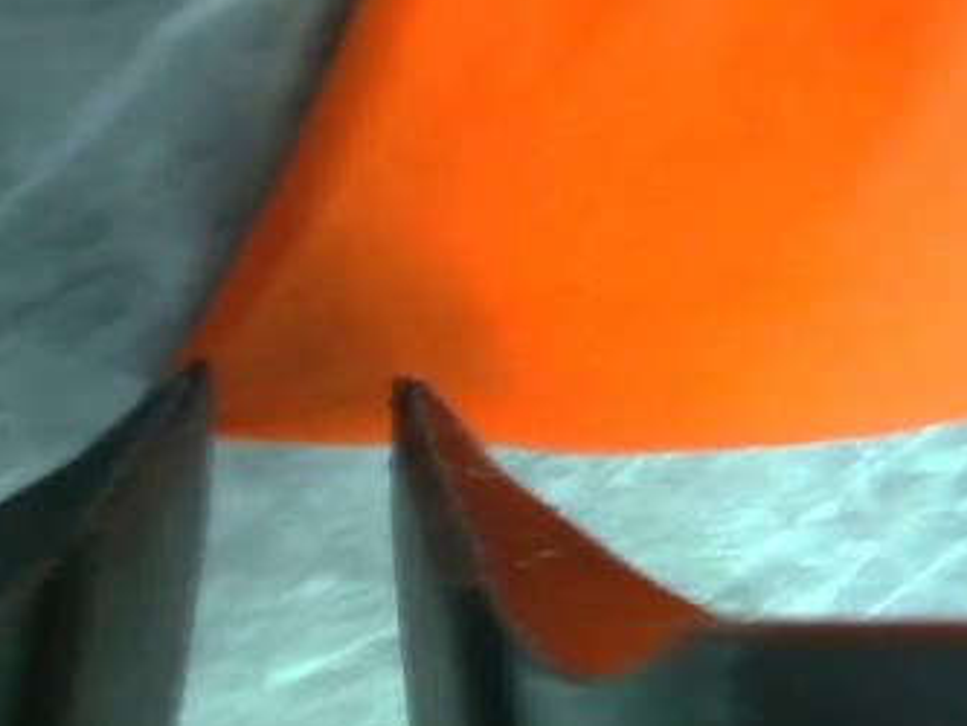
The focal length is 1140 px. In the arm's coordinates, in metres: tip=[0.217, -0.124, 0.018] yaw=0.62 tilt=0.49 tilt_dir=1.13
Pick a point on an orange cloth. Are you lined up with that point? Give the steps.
Orange cloth: pixel (800, 82)
Where the gripper would land: (271, 357)
Gap right in the picture ~ 0.079 m
Gap up in the picture ~ 0.027 m
Picture right, in the arm's axes = (cos(yaw), sin(yaw)) = (cos(0.62), sin(0.62)) = (0.814, 0.581)
Picture up, in the arm's axes = (-sin(yaw), cos(yaw)) = (-0.581, 0.814)
Move = gap right * picture right + gap up * picture up = 0.079 * (0.814, 0.581) + 0.027 * (-0.581, 0.814) = (0.049, 0.068) m
New position = tip + move = (0.217, -0.124) + (0.049, 0.068) = (0.266, -0.056) m
Distance to move = sqrt(0.049**2 + 0.068**2) = 0.084 m
Lined up (within 0.02 m)? 0.084 >= 0.02, so no
